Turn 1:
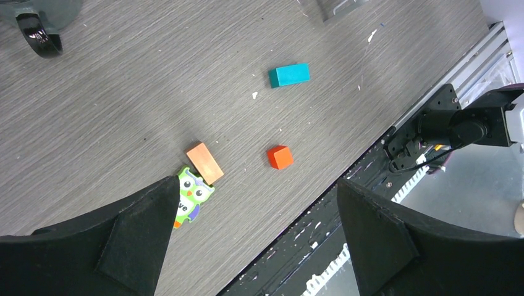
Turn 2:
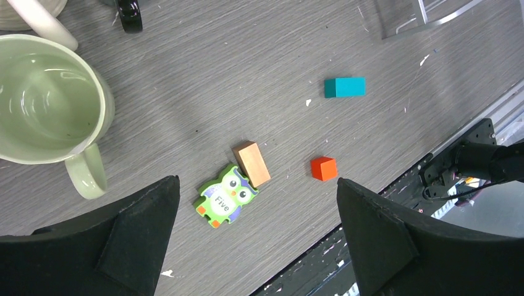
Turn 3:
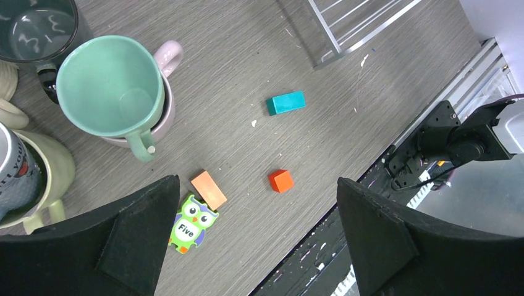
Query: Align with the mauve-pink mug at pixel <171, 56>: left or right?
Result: left
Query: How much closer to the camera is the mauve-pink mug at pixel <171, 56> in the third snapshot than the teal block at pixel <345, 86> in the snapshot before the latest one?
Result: 0.071m
